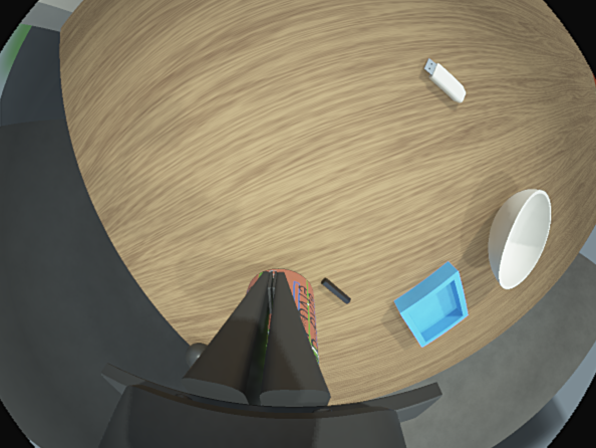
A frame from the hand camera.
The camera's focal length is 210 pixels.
Measured from the camera, the tray at column 435, row 307 is 212 mm away.
From where the picture was taken, the bowl at column 519, row 236 is about 169 mm away.
The scene depth at the plug at column 444, row 80 is 120 mm.
Seen from the camera, the point at column 399, row 315 lies at a depth of 217 mm.
distance from the bowl at column 519, row 236 to the tray at column 435, row 307 is roughly 157 mm
Between the point at column 171, row 233 and the point at column 387, row 95, the one more in the foreground is the point at column 387, row 95.
